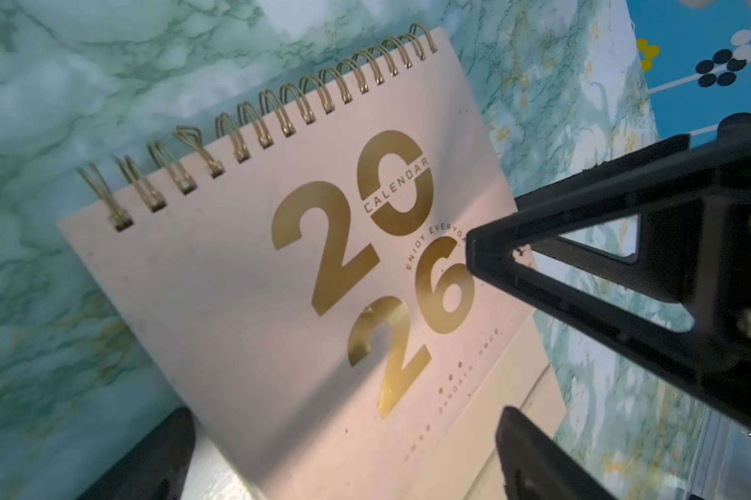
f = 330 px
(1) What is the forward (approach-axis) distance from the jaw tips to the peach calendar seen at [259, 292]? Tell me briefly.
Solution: 1.9 centimetres along the approach axis.
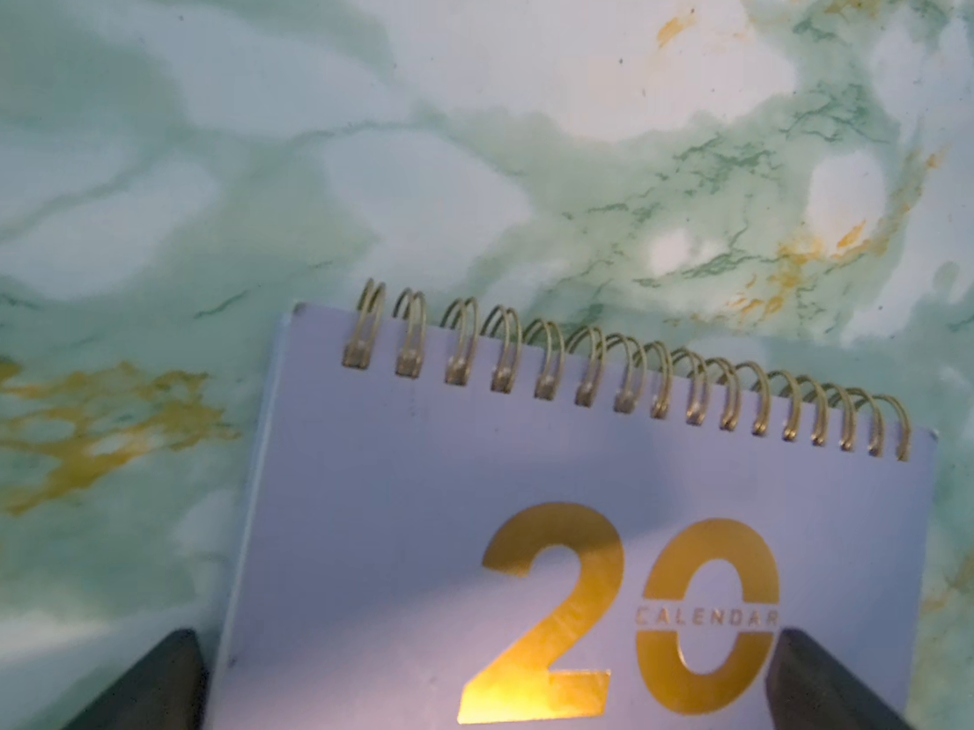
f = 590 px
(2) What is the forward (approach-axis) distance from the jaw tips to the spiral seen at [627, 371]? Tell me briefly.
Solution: 3.8 centimetres along the approach axis.
